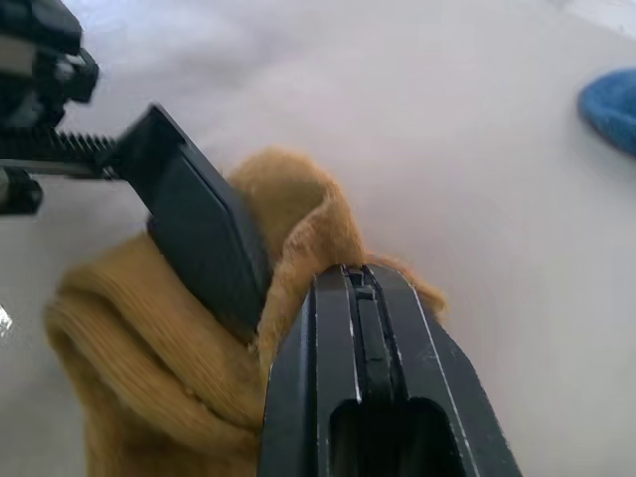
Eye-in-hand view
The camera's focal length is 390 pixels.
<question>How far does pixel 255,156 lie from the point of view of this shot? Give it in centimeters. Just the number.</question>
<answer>11.9</answer>
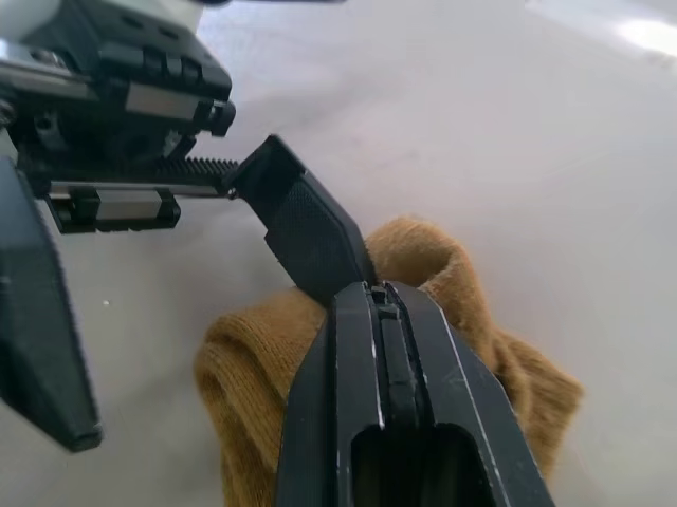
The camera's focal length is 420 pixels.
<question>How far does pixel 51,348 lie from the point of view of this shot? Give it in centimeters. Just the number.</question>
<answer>6.8</answer>
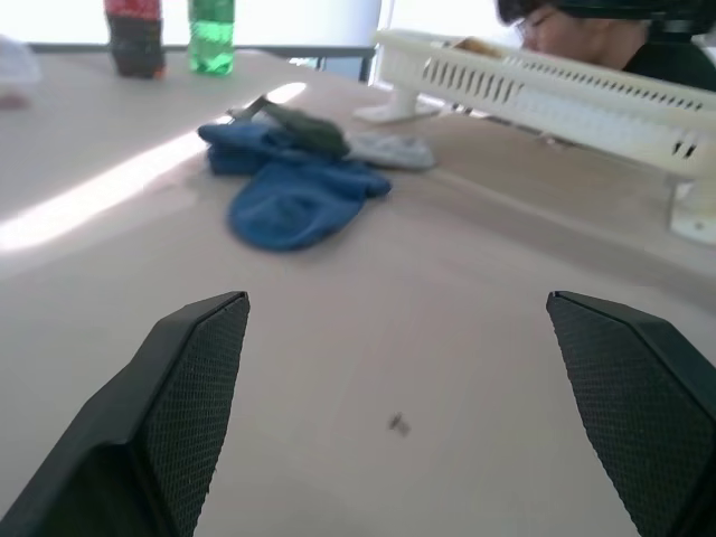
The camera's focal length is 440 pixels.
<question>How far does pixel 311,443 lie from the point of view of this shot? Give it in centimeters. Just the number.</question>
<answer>15.7</answer>
